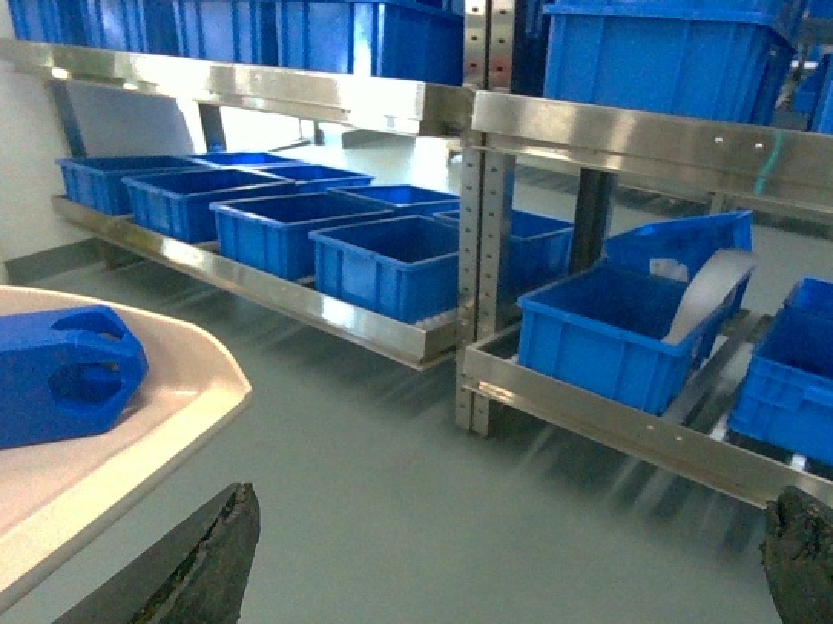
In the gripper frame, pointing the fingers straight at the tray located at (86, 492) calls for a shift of 5.9 inches to the left and 3.4 inches down.
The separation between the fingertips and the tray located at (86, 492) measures 7.9 inches.
